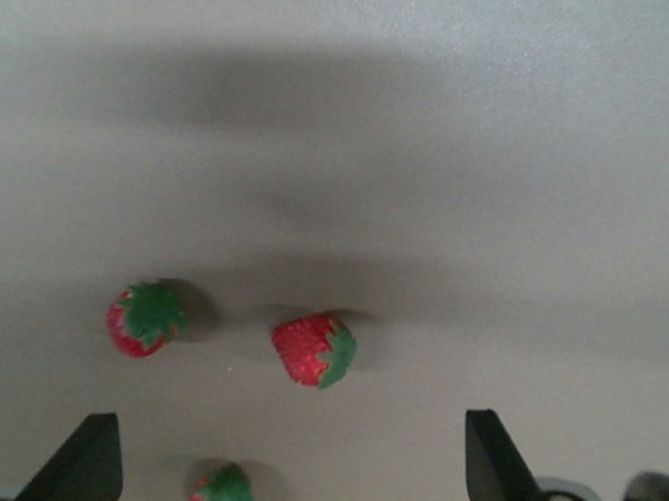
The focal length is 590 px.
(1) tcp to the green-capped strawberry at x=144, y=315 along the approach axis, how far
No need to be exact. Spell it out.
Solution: Ten centimetres.
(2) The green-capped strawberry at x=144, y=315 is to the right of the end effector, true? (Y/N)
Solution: N.
